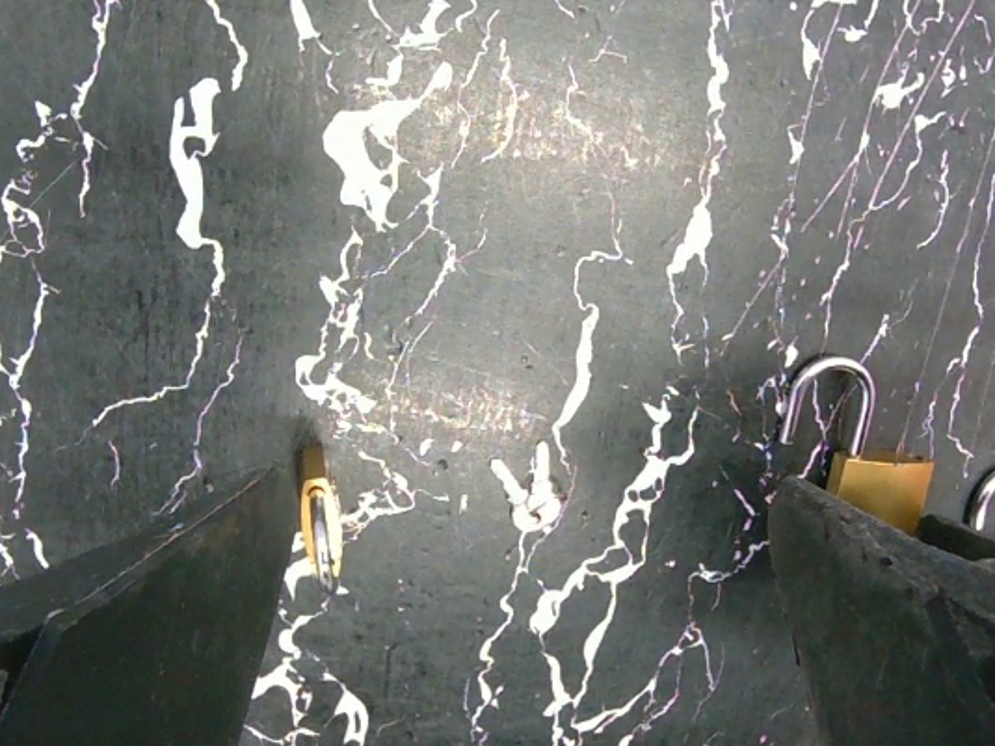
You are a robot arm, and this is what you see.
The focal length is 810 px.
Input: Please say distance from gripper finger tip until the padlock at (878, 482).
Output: Roughly 24.6 centimetres.
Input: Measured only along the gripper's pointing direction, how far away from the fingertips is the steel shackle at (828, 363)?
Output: Looks like 14.1 centimetres.
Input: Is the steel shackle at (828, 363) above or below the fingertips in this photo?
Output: The steel shackle at (828, 363) appears above the fingertips in the photo.
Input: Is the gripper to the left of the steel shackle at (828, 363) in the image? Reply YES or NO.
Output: YES.
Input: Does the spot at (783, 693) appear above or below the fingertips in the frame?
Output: In the frame, the spot at (783, 693) is below the fingertips.
